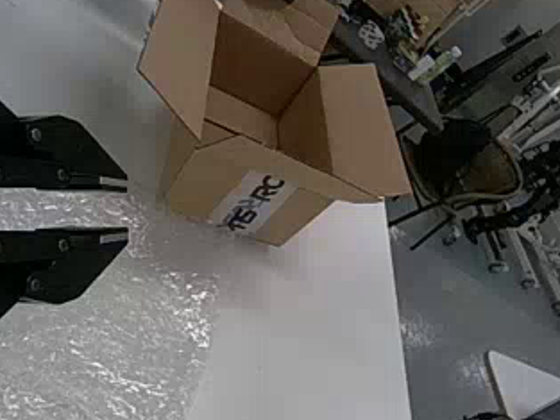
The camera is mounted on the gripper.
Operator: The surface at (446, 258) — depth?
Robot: roughly 2.77 meters
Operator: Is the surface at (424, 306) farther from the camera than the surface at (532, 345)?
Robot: no
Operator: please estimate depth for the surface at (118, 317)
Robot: roughly 0.29 meters
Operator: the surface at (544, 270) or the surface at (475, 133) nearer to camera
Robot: the surface at (475, 133)
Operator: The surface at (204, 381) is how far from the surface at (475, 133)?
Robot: roughly 1.93 meters
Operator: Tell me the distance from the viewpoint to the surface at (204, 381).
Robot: roughly 0.33 meters
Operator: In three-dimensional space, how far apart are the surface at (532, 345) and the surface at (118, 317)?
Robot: roughly 3.48 meters
